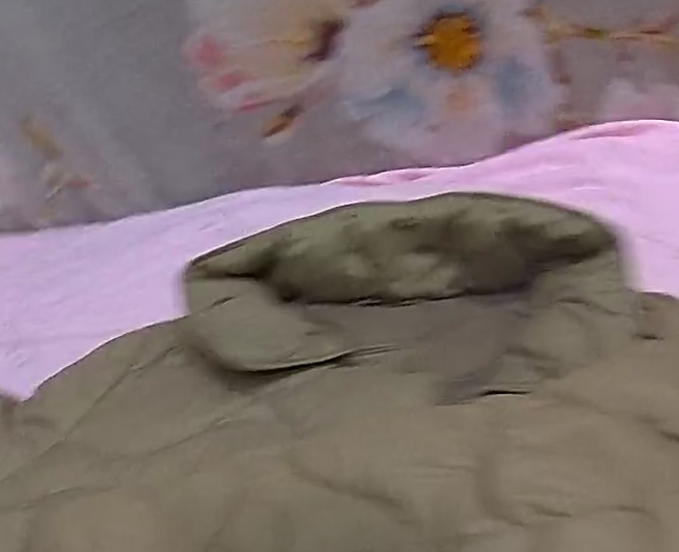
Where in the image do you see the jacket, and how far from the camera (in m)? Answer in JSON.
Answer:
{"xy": [383, 527], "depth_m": 0.230}

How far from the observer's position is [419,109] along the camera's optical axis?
0.637m

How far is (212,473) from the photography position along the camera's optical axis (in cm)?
27.2

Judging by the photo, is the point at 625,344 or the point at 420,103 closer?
the point at 625,344

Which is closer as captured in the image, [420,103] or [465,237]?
[465,237]

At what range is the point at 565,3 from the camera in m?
0.545

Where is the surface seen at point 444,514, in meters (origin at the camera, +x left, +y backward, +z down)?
(-0.044, -0.231, 0.088)

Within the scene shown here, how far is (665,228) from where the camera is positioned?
47.3cm

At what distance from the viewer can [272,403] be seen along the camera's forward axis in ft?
1.056

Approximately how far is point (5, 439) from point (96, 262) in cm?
31.3

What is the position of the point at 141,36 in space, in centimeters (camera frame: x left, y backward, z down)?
(18.8, -60.8, -25.6)

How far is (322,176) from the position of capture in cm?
69.4

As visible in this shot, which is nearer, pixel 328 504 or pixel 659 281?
pixel 328 504

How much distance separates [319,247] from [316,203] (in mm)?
186

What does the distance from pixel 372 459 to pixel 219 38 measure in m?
0.491

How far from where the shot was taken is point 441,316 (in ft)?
1.297

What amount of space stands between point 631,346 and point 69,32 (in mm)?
597

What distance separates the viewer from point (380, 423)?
10.80 inches
